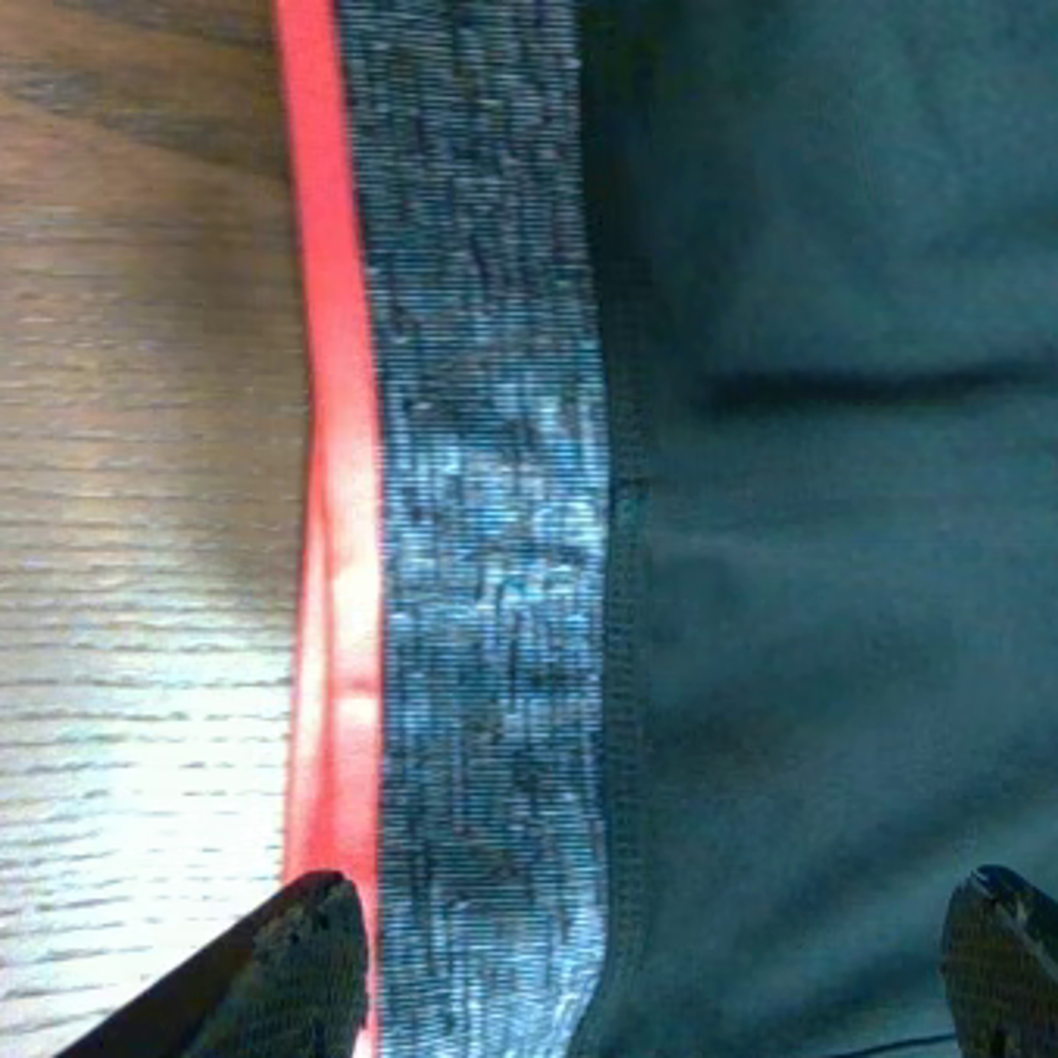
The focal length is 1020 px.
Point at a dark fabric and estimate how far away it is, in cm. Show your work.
Position in the image: (460, 67)
Opposite edges: (384, 562), (599, 554)
Apparent size = √((599 - 384)² + (562 - 554)²) = 215 px
True size ≈ 3.7 cm
Distance from the camera = focal length · true size / apparent size = 1020 · 3.7 / 215 = 17.6 cm
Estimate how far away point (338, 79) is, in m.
0.156
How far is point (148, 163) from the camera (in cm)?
15.2
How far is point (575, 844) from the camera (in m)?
0.188
